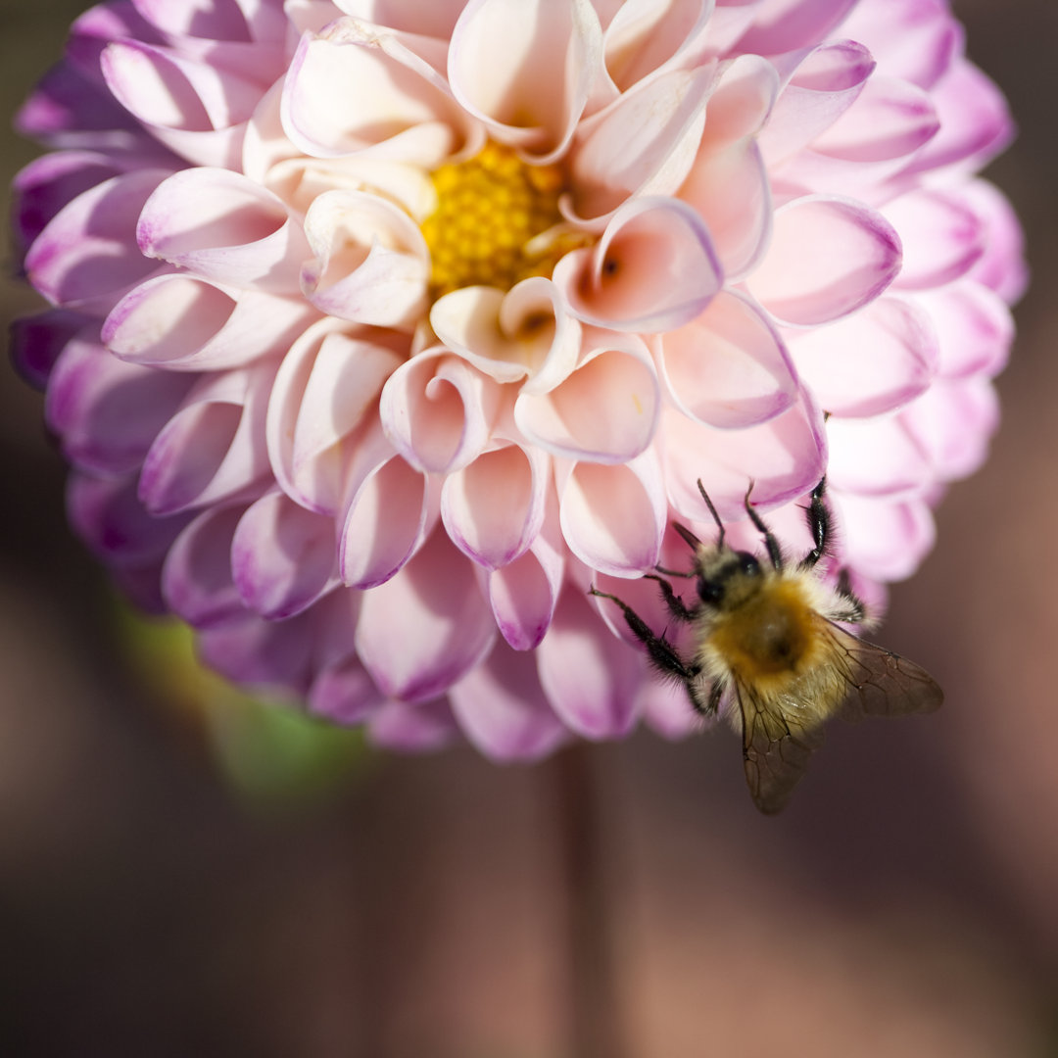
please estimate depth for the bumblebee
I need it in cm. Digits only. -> 8.6
